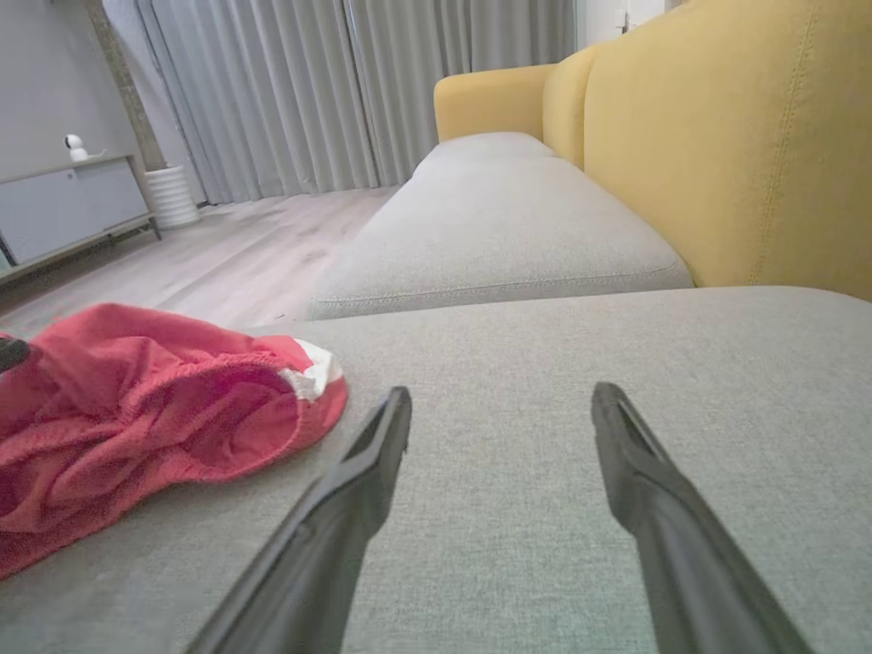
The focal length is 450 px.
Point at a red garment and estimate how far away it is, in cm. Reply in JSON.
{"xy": [153, 401], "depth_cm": 21.7}
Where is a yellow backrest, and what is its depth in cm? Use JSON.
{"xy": [807, 125], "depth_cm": 44.5}
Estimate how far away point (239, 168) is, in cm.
350.0
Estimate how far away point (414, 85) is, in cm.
323.6
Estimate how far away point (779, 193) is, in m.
0.488
